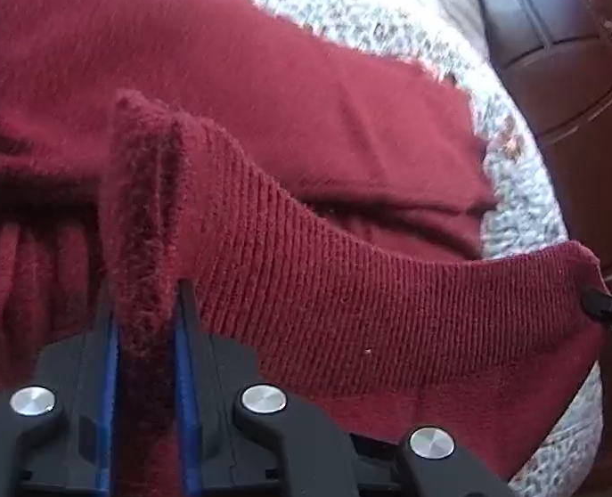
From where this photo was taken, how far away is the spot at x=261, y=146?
27.8 cm or so.
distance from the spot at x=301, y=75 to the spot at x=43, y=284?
I get 20.4 cm.
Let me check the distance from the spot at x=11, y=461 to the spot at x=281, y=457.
It comes to 3.7 cm.
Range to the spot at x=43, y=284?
19.4 cm.
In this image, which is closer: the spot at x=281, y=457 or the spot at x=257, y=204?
That's the spot at x=281, y=457.
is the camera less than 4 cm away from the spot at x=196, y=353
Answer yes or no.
no
